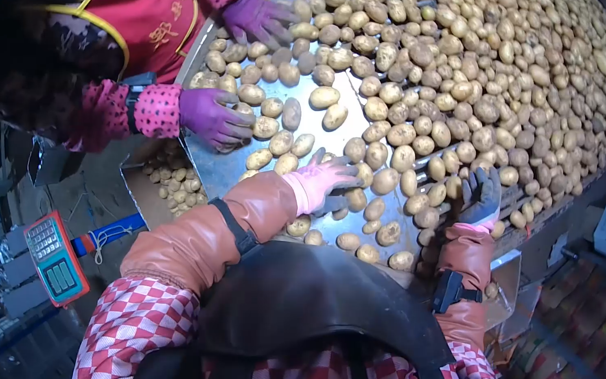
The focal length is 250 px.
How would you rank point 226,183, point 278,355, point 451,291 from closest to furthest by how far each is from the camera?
point 278,355 → point 451,291 → point 226,183

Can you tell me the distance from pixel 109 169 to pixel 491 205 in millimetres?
2100

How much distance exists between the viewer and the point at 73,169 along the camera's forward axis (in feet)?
4.999

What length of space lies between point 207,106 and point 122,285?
0.326m

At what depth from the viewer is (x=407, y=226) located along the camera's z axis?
1.809 feet

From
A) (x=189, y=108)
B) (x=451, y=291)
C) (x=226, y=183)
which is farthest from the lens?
(x=226, y=183)

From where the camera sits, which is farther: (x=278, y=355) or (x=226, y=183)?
(x=226, y=183)

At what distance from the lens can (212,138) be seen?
0.459 meters

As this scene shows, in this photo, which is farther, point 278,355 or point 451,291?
point 451,291

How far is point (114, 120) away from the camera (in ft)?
1.100

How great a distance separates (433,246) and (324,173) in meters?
0.319

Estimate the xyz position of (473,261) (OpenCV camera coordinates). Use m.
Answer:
(0.290, 0.120, 0.342)

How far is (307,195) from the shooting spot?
41.7cm

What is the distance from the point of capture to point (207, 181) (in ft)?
1.875

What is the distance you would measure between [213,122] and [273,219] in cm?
21.1

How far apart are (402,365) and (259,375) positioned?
0.105 meters

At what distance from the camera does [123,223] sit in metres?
0.752

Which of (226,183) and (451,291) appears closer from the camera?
(451,291)

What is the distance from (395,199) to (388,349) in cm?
42.6

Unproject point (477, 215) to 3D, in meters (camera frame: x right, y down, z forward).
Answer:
(0.314, 0.044, 0.370)

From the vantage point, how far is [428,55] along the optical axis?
16.90 inches

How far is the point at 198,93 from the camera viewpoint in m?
0.408

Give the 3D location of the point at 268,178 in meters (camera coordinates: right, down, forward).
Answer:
(-0.056, -0.018, 0.405)
